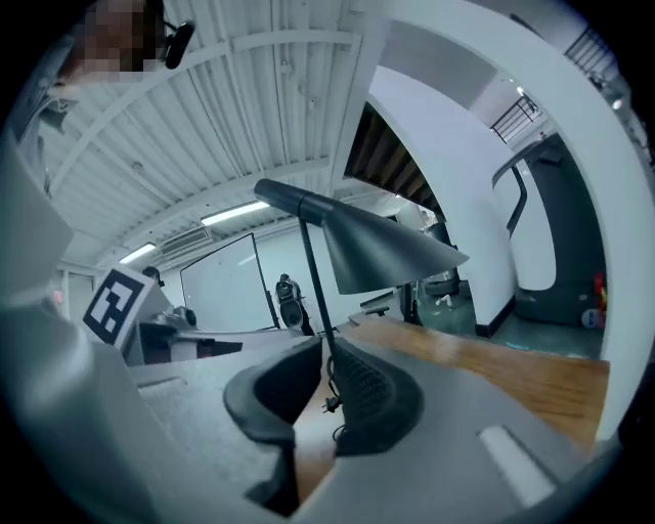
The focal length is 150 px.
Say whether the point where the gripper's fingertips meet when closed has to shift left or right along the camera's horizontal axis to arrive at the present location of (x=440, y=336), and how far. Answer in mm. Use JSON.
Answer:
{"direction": "right", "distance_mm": 426}

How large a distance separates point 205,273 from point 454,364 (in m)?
2.084

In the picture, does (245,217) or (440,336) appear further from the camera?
(245,217)

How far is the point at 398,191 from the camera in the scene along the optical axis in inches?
103.87

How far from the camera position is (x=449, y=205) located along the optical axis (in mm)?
879

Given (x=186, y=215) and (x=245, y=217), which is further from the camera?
(x=245, y=217)

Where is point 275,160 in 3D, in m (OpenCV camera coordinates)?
(-0.782, -1.510, 2.001)

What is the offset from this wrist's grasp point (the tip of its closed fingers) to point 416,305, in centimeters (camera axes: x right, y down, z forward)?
(69.4, 29.3, 98.7)

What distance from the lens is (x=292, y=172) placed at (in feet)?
7.043

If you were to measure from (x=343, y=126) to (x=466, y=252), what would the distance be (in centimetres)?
185.5

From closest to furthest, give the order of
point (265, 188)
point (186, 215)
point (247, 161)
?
point (265, 188)
point (247, 161)
point (186, 215)

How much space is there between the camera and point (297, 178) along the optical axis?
8.368 feet

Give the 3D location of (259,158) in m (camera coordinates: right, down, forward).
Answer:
(-0.892, -1.339, 1.690)

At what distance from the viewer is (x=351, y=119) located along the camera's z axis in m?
1.425

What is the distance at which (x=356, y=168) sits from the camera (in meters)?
2.431

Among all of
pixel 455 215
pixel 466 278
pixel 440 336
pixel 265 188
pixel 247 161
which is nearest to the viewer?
pixel 265 188

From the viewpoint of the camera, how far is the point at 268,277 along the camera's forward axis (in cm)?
342.7

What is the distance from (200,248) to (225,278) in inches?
97.69

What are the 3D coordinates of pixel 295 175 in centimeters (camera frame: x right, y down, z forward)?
(-51.8, -134.6, 221.4)

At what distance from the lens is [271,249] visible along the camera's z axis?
11.642ft

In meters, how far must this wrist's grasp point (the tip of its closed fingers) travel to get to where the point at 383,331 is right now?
0.741

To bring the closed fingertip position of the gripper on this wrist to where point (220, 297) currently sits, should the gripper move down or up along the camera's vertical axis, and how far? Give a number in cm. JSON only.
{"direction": "down", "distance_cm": 32.4}

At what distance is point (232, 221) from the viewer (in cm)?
313.0

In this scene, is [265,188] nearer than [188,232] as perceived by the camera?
Yes

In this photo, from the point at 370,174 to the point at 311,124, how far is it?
1.341 meters

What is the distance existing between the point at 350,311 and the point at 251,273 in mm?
2775

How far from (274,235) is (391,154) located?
2966 mm
